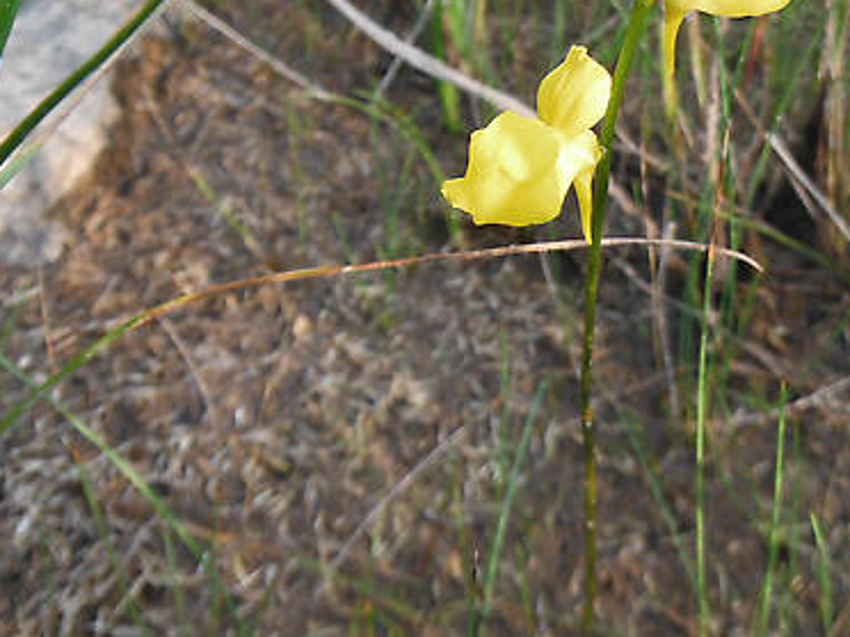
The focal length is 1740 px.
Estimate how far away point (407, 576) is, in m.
0.277
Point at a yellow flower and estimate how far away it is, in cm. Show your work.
Pixel: (538, 151)
Edge pixels: (478, 222), (604, 67)
Size in pixels = √((604 − 478)² + (222 − 67)²) = 200 px
Real size ≈ 2.1 cm
Distance from the camera = focal length × real size ÷ size in pixels = 1740 × 2.1 ÷ 200 = 18.3 cm
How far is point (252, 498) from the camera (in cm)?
28.6
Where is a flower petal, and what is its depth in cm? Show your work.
Pixel: (512, 172)
Edge pixels: (460, 208), (565, 138)
Size in pixels = √((565 − 460)² + (208 − 138)²) = 126 px
Real size ≈ 1.3 cm
Distance from the camera = focal length × real size ÷ size in pixels = 1740 × 1.3 ÷ 126 = 18.0 cm
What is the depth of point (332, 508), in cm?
28.6
